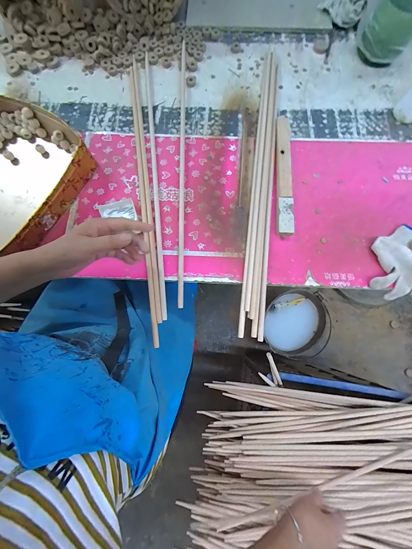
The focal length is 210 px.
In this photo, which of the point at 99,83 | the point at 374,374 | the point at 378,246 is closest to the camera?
the point at 378,246

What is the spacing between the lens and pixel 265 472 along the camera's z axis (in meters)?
0.50

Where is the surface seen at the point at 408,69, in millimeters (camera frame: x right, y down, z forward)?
(494, -498, 520)

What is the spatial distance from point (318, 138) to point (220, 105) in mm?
251

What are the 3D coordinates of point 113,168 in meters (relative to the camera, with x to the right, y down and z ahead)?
(-0.213, -0.242, 0.491)

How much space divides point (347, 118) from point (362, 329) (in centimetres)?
91.5

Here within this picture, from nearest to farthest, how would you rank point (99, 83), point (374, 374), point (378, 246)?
1. point (378, 246)
2. point (99, 83)
3. point (374, 374)

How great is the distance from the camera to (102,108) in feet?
1.76

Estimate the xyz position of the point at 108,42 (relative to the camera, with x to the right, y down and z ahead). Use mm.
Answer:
(-252, -604, 556)

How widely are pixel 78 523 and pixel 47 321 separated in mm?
404

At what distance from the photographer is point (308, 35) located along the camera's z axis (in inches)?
22.42

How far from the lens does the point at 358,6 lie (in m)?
0.54

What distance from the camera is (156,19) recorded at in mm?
566

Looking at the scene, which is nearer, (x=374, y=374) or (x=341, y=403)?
(x=341, y=403)

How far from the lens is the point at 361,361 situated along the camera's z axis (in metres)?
0.99

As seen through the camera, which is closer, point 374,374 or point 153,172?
point 153,172

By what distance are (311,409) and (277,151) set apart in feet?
2.15

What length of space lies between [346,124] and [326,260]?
35.0cm

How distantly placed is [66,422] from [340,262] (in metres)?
0.49

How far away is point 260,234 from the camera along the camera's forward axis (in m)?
0.44

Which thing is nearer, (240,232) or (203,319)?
(240,232)

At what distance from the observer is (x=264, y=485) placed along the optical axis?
497 millimetres

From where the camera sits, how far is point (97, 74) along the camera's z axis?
0.55m
